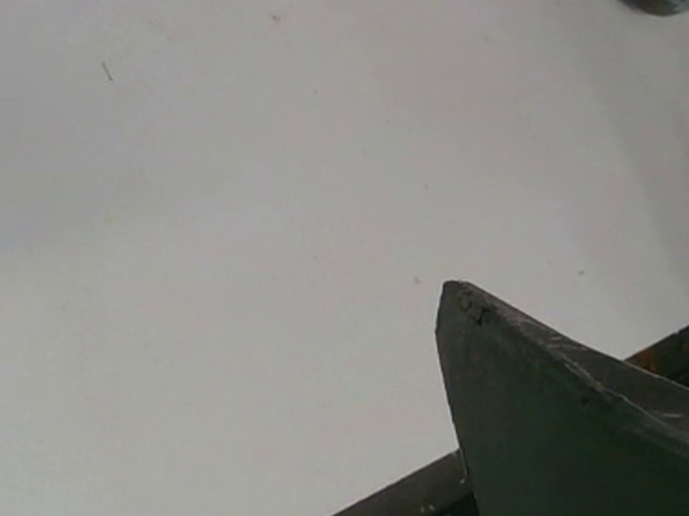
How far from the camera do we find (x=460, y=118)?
0.48 m

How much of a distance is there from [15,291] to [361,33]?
24.4 centimetres

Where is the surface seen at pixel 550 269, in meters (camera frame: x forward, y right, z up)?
(0.488, 0.117, -0.005)

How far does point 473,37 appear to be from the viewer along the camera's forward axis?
1.631ft

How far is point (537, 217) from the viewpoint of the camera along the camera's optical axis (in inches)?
19.34

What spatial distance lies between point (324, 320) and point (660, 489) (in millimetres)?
325

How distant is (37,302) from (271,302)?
114 millimetres

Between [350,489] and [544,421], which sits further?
[350,489]

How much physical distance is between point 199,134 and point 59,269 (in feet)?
0.33

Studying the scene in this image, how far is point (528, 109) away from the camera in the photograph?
0.51m

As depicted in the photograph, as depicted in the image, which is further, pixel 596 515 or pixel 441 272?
pixel 441 272

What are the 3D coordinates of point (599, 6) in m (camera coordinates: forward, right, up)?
(0.563, 0.172, 0.173)

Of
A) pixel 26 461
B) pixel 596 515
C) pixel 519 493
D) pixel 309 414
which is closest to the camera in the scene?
pixel 596 515

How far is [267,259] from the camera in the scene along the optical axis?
0.40 metres

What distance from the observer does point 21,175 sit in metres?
0.34

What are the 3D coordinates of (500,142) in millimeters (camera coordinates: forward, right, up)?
(490, 91, 70)

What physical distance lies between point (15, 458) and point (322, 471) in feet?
0.47

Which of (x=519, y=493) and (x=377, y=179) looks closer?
(x=519, y=493)

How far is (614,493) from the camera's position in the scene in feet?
0.30

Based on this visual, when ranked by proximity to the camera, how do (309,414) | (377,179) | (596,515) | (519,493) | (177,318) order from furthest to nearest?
(377,179), (309,414), (177,318), (519,493), (596,515)

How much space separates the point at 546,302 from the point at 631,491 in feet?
1.32

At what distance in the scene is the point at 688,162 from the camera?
57.0 cm

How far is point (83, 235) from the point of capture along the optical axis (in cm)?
34.9
